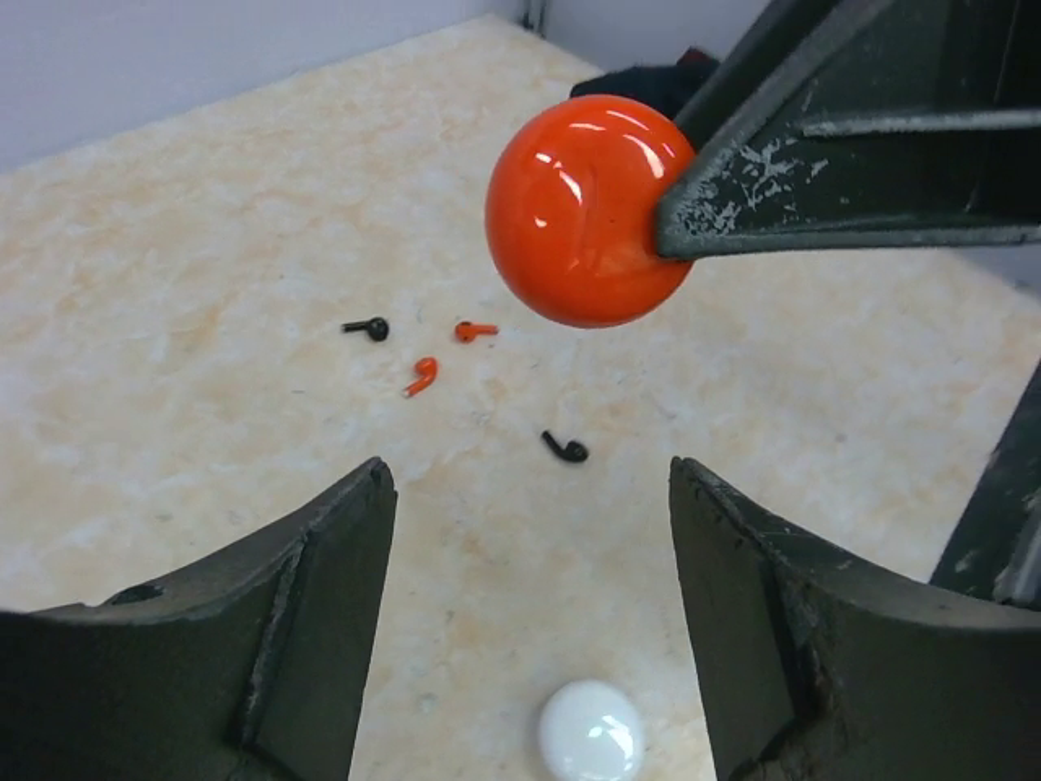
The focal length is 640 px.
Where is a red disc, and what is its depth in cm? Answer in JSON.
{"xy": [579, 179], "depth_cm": 12.7}
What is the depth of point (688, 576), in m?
0.124
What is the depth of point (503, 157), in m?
0.132
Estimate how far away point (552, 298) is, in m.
0.135
